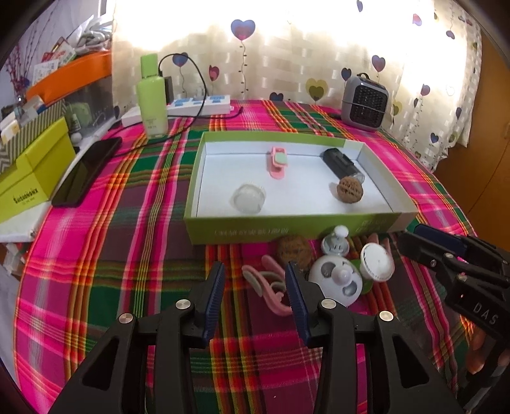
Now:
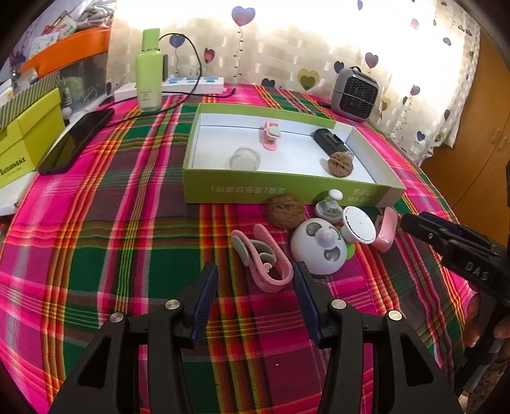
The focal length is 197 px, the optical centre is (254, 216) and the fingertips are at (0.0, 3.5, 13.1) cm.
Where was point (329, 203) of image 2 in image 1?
[335, 240]
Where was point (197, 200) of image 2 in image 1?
[203, 241]
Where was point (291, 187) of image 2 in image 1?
[295, 226]
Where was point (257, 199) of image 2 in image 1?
[262, 239]
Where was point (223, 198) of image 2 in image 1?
[228, 239]
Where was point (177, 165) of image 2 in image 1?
[183, 201]
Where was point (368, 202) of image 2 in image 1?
[379, 229]
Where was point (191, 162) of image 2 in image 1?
[196, 204]
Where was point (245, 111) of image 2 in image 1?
[251, 137]
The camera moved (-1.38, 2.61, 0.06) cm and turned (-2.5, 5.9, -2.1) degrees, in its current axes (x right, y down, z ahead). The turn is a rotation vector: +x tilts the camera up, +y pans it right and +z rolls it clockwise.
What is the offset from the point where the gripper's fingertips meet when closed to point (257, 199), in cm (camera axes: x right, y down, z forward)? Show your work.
In image 1: (262, 239)
Lens distortion: small
With the camera's turn undone = (262, 239) rotated by (2.5, -5.9, 2.1) degrees = (241, 230)
Disparity in y = 230 - 199 = 31 px
Pixels from centre = 230 - 216 = 14 px
Depth = (focal length * move down - pixels from centre * move ahead) / disparity = (197 * 2.61 - 14 * 0.06) / 31 = (514.17 - 0.84) / 31 = 513.33 / 31 = 16.6 cm
Right of the camera = (x - centre x) * depth / focal length = (257 - 254) * 16.6 / 197 = 0.3 cm
Down from the camera = (y - centre y) * depth / focal length = (199 - 216) * 16.6 / 197 = -1.4 cm
Offset = (right, down, depth) - fingertips = (0.3, -1.4, 16.6) - (0.0, 3.5, 13.1) = (0.3, -4.9, 3.5) cm
Between the fingers? no
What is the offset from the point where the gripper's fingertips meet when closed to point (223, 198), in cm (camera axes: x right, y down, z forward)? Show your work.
In image 1: (228, 239)
Lens distortion: small
With the camera's turn undone = (228, 239) rotated by (2.5, -5.9, 2.1) degrees = (206, 229)
Disparity in y = 229 - 198 = 31 px
Pixels from centre = 229 - 216 = 13 px
Depth = (focal length * move down - pixels from centre * move ahead) / disparity = (197 * 2.61 - 13 * 0.06) / 31 = (514.17 - 0.78) / 31 = 513.39 / 31 = 16.6 cm
Right of the camera = (x - centre x) * depth / focal length = (223 - 254) * 16.6 / 197 = -2.6 cm
Down from the camera = (y - centre y) * depth / focal length = (198 - 216) * 16.6 / 197 = -1.5 cm
Offset = (right, down, depth) - fingertips = (-2.6, -1.5, 16.6) - (0.0, 3.5, 13.1) = (-2.6, -5.0, 3.5) cm
Between the fingers? no
